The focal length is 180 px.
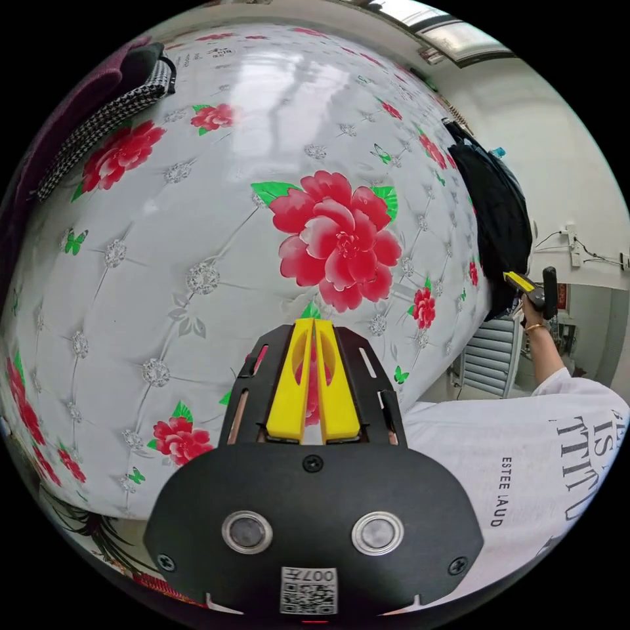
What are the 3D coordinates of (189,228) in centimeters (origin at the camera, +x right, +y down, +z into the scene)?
(-15.3, -10.7, 17.3)

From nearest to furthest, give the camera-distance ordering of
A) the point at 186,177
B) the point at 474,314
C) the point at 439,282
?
the point at 186,177
the point at 439,282
the point at 474,314

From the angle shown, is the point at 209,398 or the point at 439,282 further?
the point at 439,282

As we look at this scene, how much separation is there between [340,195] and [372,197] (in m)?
0.069

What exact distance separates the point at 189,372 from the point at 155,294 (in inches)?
3.92

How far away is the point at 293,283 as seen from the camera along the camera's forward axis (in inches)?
9.03

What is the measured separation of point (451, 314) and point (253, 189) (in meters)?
0.505

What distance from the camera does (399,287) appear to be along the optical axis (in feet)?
1.013

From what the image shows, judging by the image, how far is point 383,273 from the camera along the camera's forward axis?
0.291 metres

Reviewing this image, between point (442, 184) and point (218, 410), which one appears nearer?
point (218, 410)

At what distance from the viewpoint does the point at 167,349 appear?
6.73 inches

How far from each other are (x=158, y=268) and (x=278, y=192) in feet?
0.591

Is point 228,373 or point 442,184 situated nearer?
point 228,373

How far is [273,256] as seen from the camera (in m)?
0.217

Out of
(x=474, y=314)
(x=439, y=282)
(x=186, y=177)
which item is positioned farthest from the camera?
(x=474, y=314)

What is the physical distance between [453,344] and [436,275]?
201mm

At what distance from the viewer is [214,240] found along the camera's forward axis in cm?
18.6

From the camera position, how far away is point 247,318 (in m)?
0.209

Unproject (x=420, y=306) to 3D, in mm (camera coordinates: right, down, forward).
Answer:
(208, -25, 339)

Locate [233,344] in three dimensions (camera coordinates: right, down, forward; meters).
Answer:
(-0.099, 0.030, 0.204)

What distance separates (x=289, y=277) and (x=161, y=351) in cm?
18.2

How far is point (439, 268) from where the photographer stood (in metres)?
0.370

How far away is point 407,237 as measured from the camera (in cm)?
31.6
